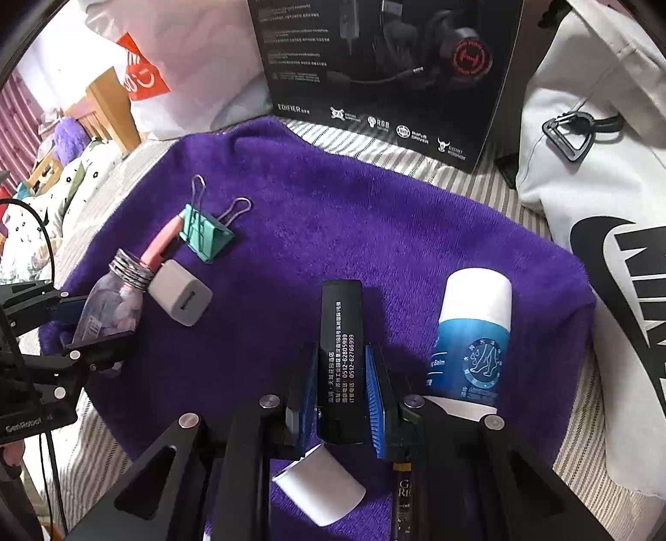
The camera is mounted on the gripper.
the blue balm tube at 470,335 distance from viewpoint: 9.7 cm.
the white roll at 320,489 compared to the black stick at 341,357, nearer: The white roll.
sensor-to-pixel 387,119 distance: 19.2 cm.
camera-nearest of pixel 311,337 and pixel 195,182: Pixel 311,337.
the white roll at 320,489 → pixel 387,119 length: 24.8 cm.
